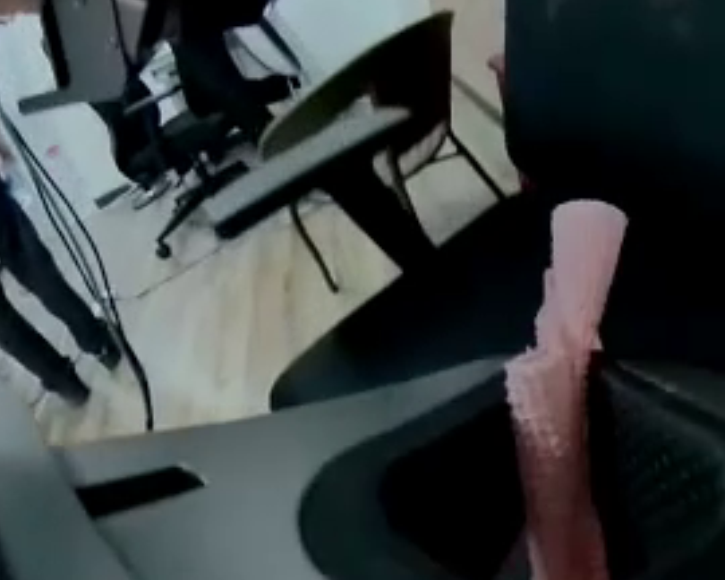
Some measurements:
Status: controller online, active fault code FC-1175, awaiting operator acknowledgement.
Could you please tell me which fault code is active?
FC-1175
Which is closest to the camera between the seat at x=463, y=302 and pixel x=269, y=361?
The seat at x=463, y=302 sits closer.
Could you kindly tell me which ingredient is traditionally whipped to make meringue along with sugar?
Egg whites
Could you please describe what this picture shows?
It is a tilted, slightly blurry view of a room with chairs on a light floor, someone's dark-clothed legs at the left, and a pinkish, elongated object in front of dark and grey surfaces at the right.
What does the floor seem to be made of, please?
The floor seems to be made of light-coloured wood or a wood-look material.
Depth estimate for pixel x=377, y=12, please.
It's 85.1 inches away.
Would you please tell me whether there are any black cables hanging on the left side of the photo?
Yes, black cables hang down on the left side.
